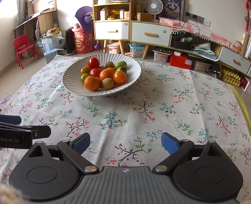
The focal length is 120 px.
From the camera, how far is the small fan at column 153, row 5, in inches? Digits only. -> 33.4
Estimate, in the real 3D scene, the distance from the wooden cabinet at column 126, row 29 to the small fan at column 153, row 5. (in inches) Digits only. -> 14.7
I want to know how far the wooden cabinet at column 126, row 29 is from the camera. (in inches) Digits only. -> 39.0
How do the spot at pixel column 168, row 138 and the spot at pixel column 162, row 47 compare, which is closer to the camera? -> spot at pixel column 168, row 138
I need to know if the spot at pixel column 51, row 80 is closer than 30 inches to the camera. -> Yes
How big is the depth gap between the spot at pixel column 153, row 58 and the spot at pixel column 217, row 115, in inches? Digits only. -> 38.3
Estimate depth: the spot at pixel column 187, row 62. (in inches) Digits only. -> 40.5
